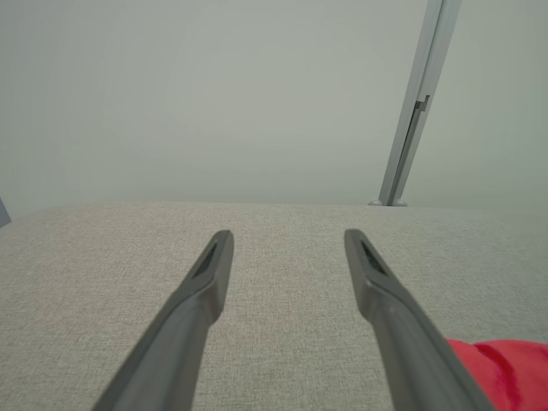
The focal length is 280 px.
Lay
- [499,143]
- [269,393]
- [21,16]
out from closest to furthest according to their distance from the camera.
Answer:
[269,393], [21,16], [499,143]

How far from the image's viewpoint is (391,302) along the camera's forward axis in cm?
7.0

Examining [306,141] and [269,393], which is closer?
[269,393]

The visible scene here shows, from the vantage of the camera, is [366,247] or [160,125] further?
[160,125]

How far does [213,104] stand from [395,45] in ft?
1.310

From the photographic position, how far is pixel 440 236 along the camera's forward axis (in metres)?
0.333

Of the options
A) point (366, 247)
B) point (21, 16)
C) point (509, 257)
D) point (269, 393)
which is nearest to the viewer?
point (366, 247)

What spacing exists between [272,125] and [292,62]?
0.436 feet

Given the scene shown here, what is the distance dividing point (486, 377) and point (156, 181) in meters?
0.693

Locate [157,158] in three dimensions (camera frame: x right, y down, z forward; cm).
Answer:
(-26.5, -10.6, 66.3)

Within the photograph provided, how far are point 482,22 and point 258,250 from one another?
672mm

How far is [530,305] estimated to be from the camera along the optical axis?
226mm

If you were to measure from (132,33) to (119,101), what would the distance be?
135 millimetres

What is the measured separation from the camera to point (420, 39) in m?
0.559

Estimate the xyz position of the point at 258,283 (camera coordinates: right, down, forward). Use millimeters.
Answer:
(-13, 71, 252)

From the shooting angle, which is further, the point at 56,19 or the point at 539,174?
the point at 539,174

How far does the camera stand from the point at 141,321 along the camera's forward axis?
0.702 ft

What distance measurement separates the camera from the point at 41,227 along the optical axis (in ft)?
1.129

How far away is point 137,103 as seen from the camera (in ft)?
1.992

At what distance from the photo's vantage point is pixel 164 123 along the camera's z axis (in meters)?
0.629

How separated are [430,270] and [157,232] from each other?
302 millimetres

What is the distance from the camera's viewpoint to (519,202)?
2.396ft

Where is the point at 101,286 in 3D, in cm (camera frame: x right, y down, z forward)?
(-15.0, 7.1, 24.8)
